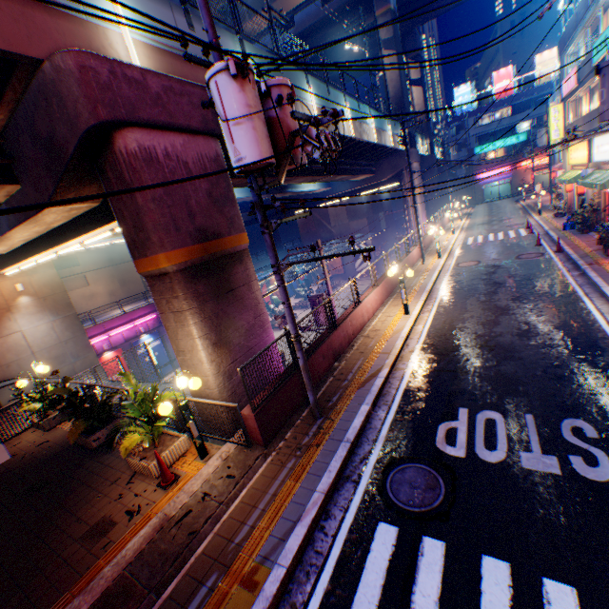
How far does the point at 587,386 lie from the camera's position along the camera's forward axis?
7.06m

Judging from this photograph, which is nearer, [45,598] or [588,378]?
[45,598]

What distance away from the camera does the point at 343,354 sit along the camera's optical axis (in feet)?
36.8

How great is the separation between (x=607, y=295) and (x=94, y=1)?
17.1 m

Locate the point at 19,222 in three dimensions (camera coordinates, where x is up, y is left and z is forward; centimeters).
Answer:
(250, 866, 925)

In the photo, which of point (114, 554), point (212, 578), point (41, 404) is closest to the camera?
point (212, 578)

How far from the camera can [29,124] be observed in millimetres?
7180

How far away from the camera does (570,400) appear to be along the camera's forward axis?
22.4 feet

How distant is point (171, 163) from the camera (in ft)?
25.0

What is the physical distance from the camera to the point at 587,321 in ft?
31.8

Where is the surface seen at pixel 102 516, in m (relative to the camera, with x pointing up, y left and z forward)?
(-4.51, 4.31, 6.48)

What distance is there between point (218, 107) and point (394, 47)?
34117 millimetres

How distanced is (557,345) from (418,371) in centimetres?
398

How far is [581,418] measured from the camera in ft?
20.6

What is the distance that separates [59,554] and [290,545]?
460 cm

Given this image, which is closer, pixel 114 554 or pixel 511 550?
pixel 511 550

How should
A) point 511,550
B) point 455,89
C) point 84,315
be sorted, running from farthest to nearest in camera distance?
point 455,89, point 84,315, point 511,550

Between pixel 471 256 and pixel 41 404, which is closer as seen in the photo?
pixel 41 404

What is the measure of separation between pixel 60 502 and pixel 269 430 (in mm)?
5165

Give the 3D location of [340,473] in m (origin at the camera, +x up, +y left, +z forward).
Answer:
(-3.55, -0.75, 6.40)

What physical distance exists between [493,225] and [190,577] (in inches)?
1422

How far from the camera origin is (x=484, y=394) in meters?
7.68

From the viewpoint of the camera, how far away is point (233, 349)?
8984mm
